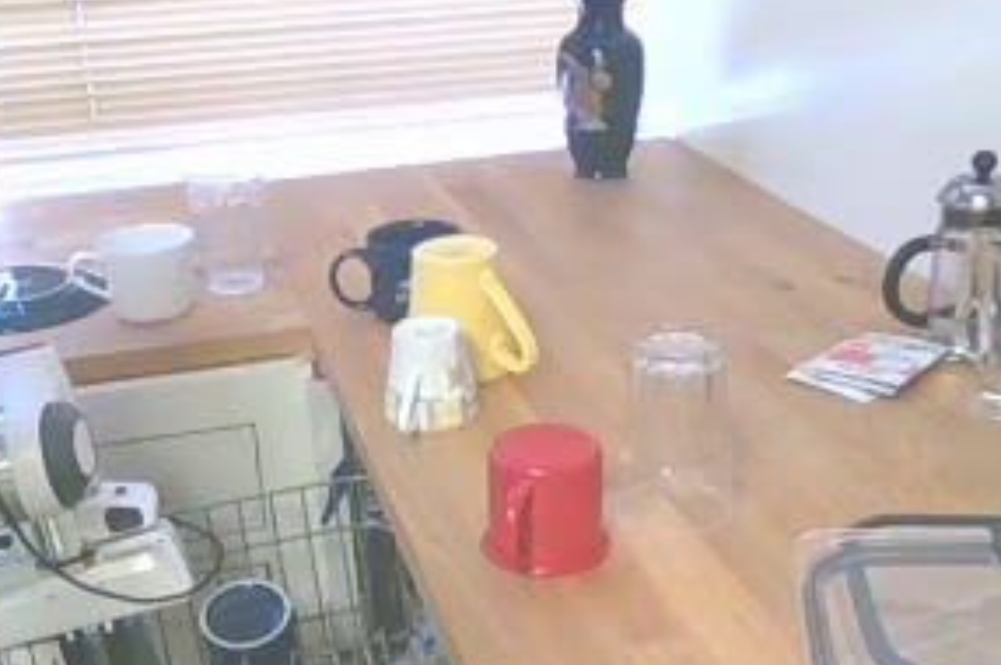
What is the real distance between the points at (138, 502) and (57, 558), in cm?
8.5
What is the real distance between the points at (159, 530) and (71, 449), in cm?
15.0
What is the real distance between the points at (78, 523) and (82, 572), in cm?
5.8
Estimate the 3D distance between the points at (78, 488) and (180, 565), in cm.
15.6
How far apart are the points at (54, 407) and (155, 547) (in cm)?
18.1
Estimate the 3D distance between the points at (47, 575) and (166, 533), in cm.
11.0
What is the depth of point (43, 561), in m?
1.18
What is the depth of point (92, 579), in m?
1.19
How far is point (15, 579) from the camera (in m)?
1.19
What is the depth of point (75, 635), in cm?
121.0
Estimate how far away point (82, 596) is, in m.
1.20
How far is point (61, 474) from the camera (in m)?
1.06
